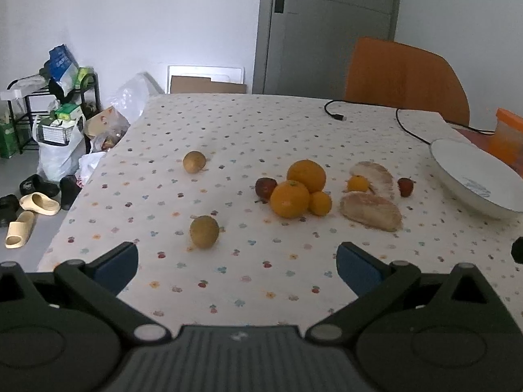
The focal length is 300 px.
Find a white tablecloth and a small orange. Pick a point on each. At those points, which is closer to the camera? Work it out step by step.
White tablecloth: pixel (242, 130), depth ≈ 47.7 cm
Small orange: pixel (320, 203), depth ≈ 30.0 cm
Comparison: 30.0 < 47.7
Answer: small orange
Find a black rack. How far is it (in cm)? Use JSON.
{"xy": [92, 85], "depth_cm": 168.7}
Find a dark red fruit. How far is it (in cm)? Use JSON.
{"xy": [265, 188], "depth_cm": 31.5}
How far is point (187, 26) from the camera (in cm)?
161.6
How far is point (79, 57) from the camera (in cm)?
164.8
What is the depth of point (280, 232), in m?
0.283
